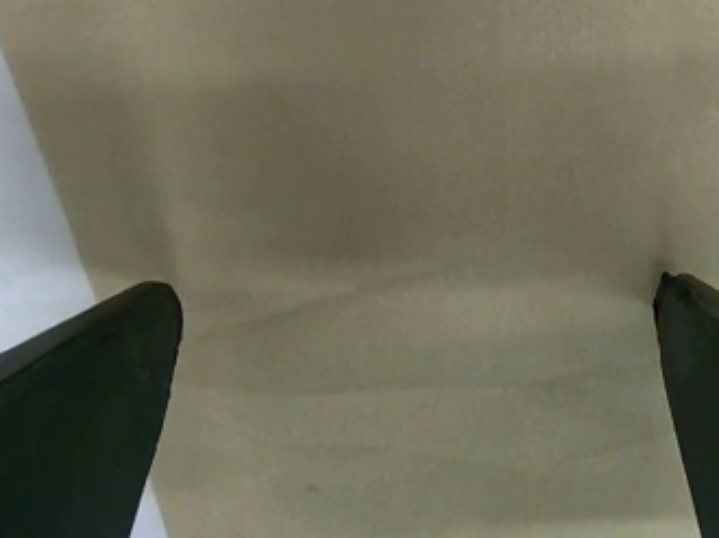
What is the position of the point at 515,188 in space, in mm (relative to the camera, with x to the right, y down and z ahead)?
(26, -13, 142)

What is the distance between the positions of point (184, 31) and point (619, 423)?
0.356 feet

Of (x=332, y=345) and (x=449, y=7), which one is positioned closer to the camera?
(x=449, y=7)

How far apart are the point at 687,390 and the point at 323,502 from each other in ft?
0.29

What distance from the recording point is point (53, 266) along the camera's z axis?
0.537 feet

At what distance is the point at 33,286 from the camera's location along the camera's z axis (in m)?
0.17

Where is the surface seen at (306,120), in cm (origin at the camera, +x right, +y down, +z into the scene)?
(-0.9, -2.4, 14.1)

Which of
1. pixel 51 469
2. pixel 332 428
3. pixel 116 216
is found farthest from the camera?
pixel 332 428

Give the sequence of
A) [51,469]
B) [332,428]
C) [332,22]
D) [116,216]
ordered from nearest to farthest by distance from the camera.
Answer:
1. [51,469]
2. [332,22]
3. [116,216]
4. [332,428]

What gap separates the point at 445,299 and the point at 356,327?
1.8cm

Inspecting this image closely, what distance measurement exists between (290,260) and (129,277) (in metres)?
0.03

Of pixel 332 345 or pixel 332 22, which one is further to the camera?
pixel 332 345

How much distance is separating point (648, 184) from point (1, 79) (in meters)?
0.11

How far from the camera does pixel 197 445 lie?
183 mm

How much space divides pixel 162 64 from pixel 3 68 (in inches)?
1.05

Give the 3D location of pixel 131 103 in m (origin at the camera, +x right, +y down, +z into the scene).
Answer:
(-0.037, -0.027, 0.143)

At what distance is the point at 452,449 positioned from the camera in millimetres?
176

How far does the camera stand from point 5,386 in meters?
0.10

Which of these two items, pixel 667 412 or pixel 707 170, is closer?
pixel 707 170

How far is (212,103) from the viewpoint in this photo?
14.1 cm

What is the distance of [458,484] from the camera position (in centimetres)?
18.1

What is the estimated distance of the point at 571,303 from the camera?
0.504 ft

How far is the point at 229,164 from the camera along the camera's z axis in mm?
147
